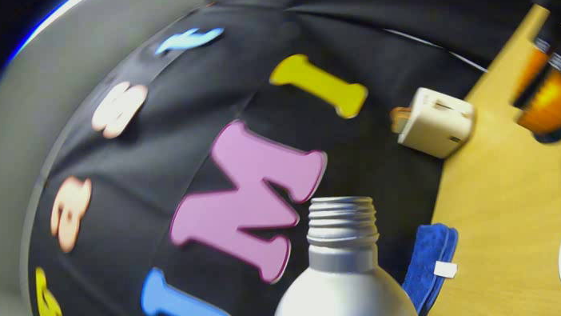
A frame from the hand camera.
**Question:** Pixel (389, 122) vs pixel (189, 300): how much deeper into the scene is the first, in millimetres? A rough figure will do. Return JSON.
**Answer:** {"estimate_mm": 218}

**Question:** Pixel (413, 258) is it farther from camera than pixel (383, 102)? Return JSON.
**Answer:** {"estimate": false}

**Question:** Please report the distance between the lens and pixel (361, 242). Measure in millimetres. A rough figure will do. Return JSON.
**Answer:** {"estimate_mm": 81}

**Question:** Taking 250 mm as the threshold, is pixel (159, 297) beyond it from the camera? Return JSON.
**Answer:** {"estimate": true}

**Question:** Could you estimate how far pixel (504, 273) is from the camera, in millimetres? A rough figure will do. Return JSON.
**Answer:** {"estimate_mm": 162}

